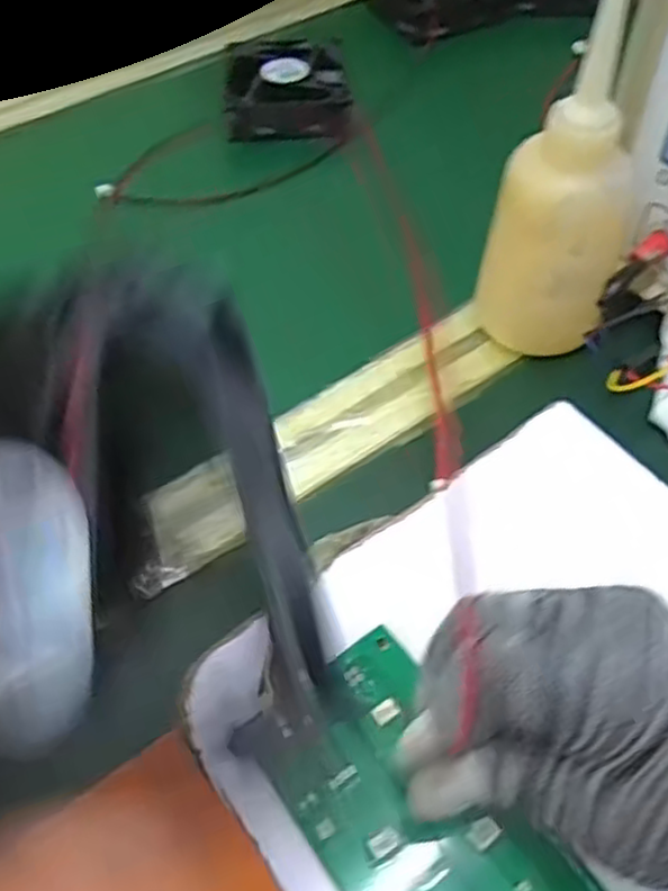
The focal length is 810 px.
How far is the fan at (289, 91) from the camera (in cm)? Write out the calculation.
Edge pixels: (223, 91), (351, 91)
True size ≈ 8.3 cm
Size in the image = 351 - 223 = 128 px
Depth = focal length · true size / size in the image = 810 · 8.3 / 128 = 52.5 cm
